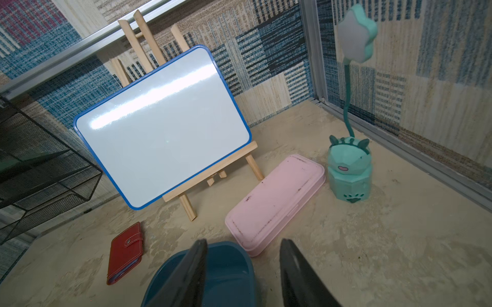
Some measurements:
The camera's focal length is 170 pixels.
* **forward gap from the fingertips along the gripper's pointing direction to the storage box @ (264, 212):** 167 mm.
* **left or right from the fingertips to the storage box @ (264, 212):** Right.
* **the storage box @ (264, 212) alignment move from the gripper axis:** Right 35 mm / down 139 mm.
